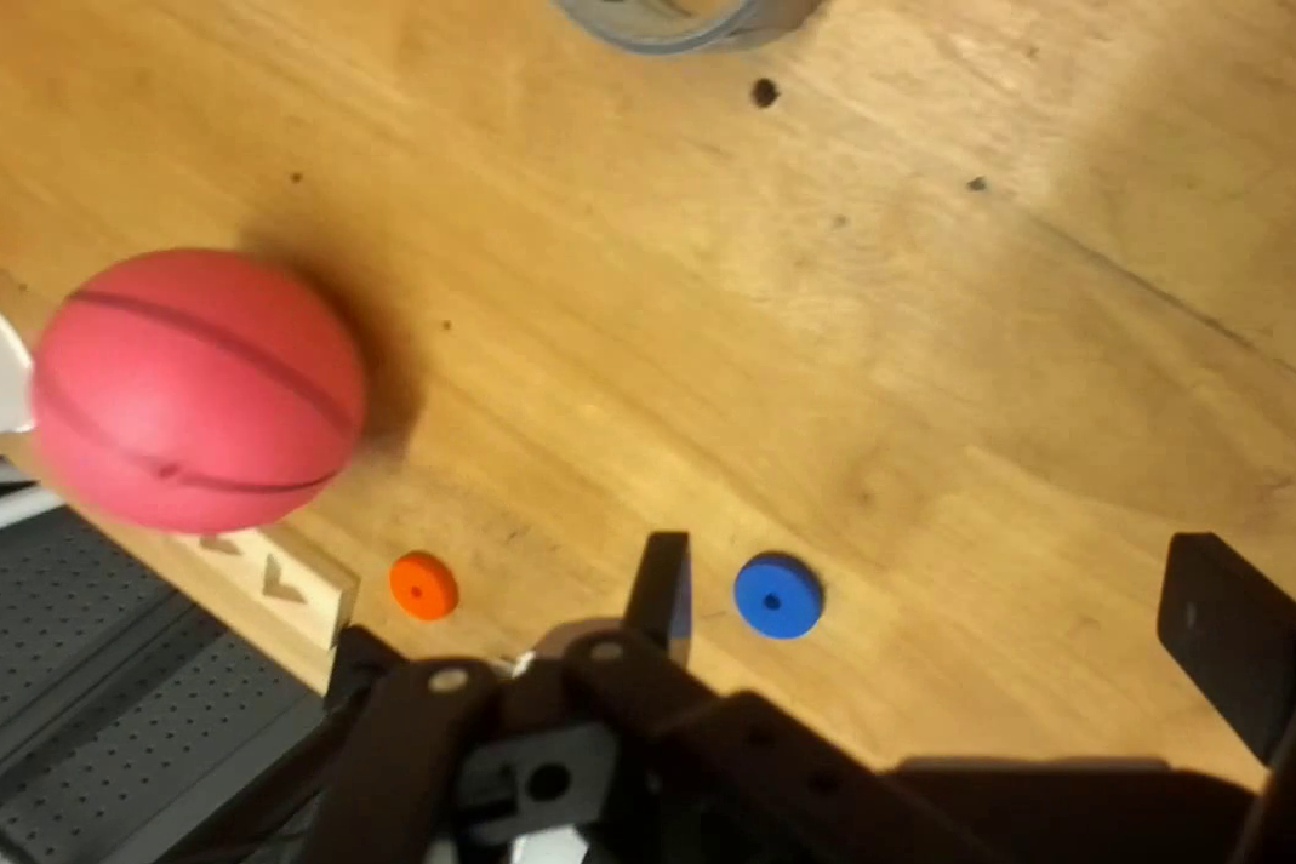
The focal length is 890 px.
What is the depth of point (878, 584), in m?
0.358
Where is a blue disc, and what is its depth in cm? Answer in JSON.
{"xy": [777, 595], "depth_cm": 36.9}
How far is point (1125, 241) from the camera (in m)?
0.271
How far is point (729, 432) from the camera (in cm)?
35.8
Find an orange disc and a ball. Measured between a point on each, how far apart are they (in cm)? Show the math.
Orange disc: pixel (424, 584), depth ≈ 45.5 cm
Ball: pixel (198, 394), depth ≈ 32.6 cm
Offset across the image ≈ 9.7 cm
Depth offset = 45.5 - 32.6 = 12.9 cm
Total distance = sqrt(offset across the image^2 + depth offset^2) = sqrt(9.7^2 + 12.9^2) = 16.1 cm
